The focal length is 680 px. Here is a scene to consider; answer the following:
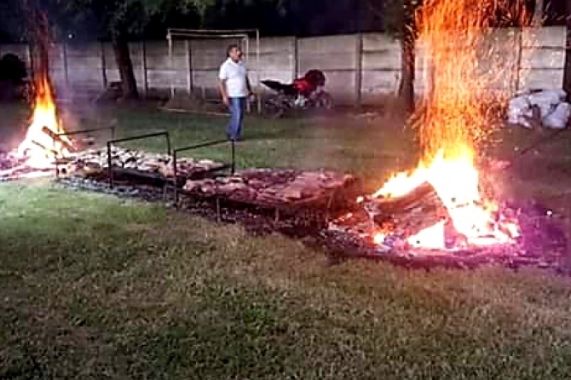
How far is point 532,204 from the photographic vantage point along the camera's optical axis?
6.10 m

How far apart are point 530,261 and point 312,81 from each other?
37.7 feet

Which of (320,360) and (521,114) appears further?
(521,114)

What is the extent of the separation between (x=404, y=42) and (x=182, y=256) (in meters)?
10.2

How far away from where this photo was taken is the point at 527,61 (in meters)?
13.5

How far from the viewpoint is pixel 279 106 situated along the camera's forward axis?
50.5 ft

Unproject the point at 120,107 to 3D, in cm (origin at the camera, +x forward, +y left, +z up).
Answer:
(1793, 433, 216)

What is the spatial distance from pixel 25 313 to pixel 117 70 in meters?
18.3

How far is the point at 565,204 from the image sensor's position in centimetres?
622

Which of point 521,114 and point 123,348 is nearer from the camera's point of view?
point 123,348

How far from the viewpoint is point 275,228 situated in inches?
236

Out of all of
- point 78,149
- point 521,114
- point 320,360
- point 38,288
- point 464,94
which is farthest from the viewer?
point 464,94

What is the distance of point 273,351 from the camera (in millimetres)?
3743

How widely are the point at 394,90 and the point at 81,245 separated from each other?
37.3 feet

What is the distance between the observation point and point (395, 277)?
4737 mm

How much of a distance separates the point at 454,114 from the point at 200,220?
6622 millimetres

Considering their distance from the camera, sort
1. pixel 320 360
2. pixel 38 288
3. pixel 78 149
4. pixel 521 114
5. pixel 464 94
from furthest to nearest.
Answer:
pixel 464 94, pixel 521 114, pixel 78 149, pixel 38 288, pixel 320 360

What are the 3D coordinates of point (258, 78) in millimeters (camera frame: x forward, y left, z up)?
(17946, 708, 2937)

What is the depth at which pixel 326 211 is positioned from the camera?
6357mm

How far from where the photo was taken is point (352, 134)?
12.0 m

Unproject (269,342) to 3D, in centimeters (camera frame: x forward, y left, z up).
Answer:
(385, 9, -86)

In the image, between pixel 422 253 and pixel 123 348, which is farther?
pixel 422 253

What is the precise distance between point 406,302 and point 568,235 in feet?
4.60
